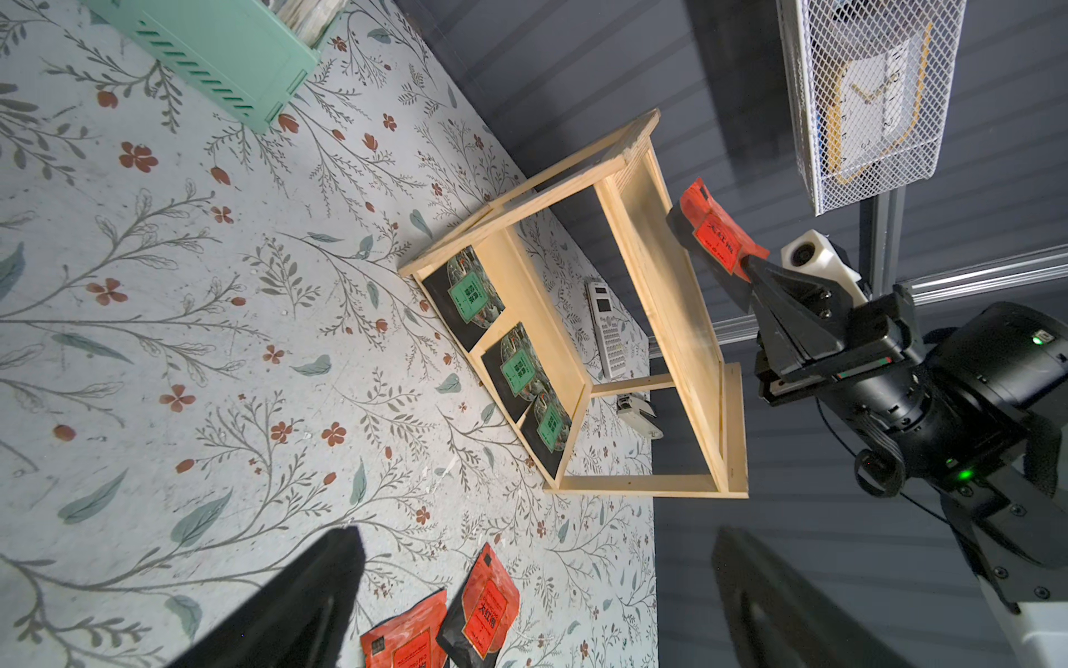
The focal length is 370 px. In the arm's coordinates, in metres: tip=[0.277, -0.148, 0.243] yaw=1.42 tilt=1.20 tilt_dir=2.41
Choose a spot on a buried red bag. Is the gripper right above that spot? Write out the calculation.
Buried red bag: at (484, 610)
Going straight down, the gripper lands at: (209, 528)
Gap right in the picture ≈ 0.232 m
Gap up in the picture ≈ -0.071 m
Picture right, in the arm's axes = (cos(yaw), sin(yaw)) = (cos(1.42), sin(1.42)) = (0.150, 0.989)
Picture up, in the arm's axes = (-sin(yaw), cos(yaw)) = (-0.989, 0.150)
Move = gap right · picture right + gap up · picture up = 0.232 · (0.150, 0.989) + (-0.071) · (-0.989, 0.150) = (0.105, 0.219) m
Goal = tip + move = (0.277, -0.148) + (0.105, 0.219) = (0.382, 0.071) m
Length of the move = √(0.105² + 0.219²) = 0.243 m
Lined up (within 0.02 m)? 0.243 ≥ 0.02, so no
